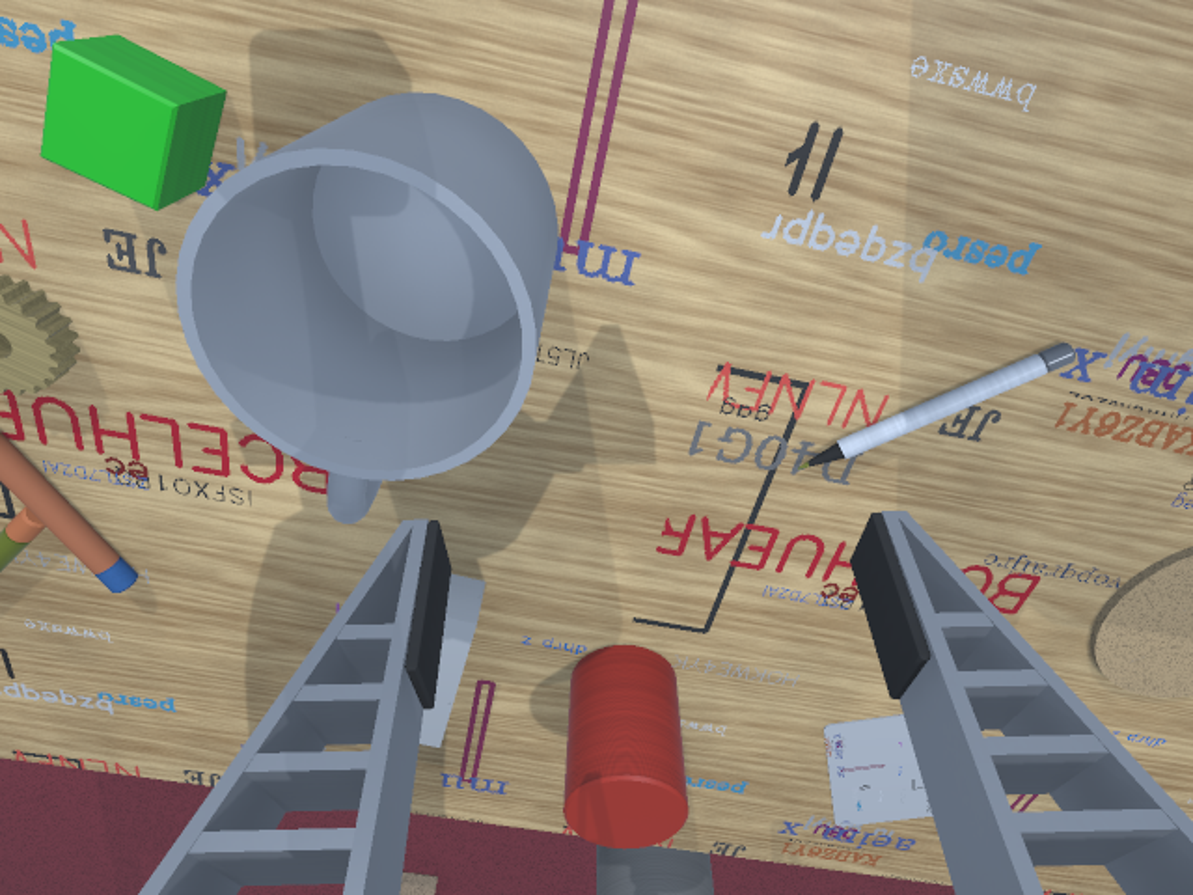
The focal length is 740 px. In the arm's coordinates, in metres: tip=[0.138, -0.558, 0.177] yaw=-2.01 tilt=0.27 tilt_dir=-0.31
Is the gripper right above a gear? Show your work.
Gear: pixel (32, 340)
Where the gripper would land: (631, 256)
Gap right in the image ≈ -0.189 m
Gap up in the image ≈ -0.023 m
Image right, in the arm's axes = (cos(yaw), sin(yaw)) = (cos(-2.01), sin(-2.01)) = (-0.425, -0.905)
Image up, in the arm's axes = (-sin(yaw), cos(yaw)) = (0.905, -0.425)
Move = gap right * image right + gap up * image up = -0.189 * (-0.425, -0.905) + (-0.023) * (0.905, -0.425) = (0.060, 0.181) m
Goal = tip + move = (0.138, -0.558) + (0.060, 0.181) = (0.198, -0.377) m
Distance to move = sqrt(0.060^2 + 0.181^2) = 0.191 m
Lined up (within 0.02 m)? 0.191 >= 0.02, so no
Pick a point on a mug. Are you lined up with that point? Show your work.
Mug: pixel (375, 291)
Where the gripper would land: (631, 256)
Gap right in the image ≈ -0.080 m
Gap up in the image ≈ -0.010 m
Image right, in the arm's axes = (cos(yaw), sin(yaw)) = (cos(-2.01), sin(-2.01)) = (-0.425, -0.905)
Image up, in the arm's axes = (-sin(yaw), cos(yaw)) = (0.905, -0.425)
Move = gap right * image right + gap up * image up = -0.080 * (-0.425, -0.905) + (-0.010) * (0.905, -0.425) = (0.025, 0.077) m
Goal = tip + move = (0.138, -0.558) + (0.025, 0.077) = (0.163, -0.481) m
Distance to move = sqrt(0.025^2 + 0.077^2) = 0.081 m
Lined up (within 0.02 m)? 0.081 >= 0.02, so no
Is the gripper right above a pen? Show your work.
Pen: pixel (947, 403)
Where the gripper would land: (631, 256)
Gap right in the image ≈ 0.107 m
Gap up in the image ≈ -0.048 m
Image right, in the arm's axes = (cos(yaw), sin(yaw)) = (cos(-2.01), sin(-2.01)) = (-0.425, -0.905)
Image up, in the arm's axes = (-sin(yaw), cos(yaw)) = (0.905, -0.425)
Move = gap right * image right + gap up * image up = 0.107 * (-0.425, -0.905) + (-0.048) * (0.905, -0.425) = (-0.089, -0.076) m
Goal = tip + move = (0.138, -0.558) + (-0.089, -0.076) = (0.049, -0.634) m
Distance to move = sqrt((-0.089)^2 + (-0.076)^2) = 0.117 m
Lined up (within 0.02 m)? 0.117 >= 0.02, so no
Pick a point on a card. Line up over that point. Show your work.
Card: pixel (873, 772)
Where the gripper would land: (631, 256)
Gap right in the image ≈ 0.124 m
Gap up in the image ≈ -0.261 m
Image right, in the arm's axes = (cos(yaw), sin(yaw)) = (cos(-2.01), sin(-2.01)) = (-0.425, -0.905)
Image up, in the arm's axes = (-sin(yaw), cos(yaw)) = (0.905, -0.425)
Move = gap right * image right + gap up * image up = 0.124 * (-0.425, -0.905) + (-0.261) * (0.905, -0.425) = (-0.289, -0.001) m
Goal = tip + move = (0.138, -0.558) + (-0.289, -0.001) = (-0.151, -0.559) m
Distance to move = sqrt((-0.289)^2 + (-0.001)^2) = 0.289 m
Lined up to begin with (within 0.02 m)? 0.289 >= 0.02, so no
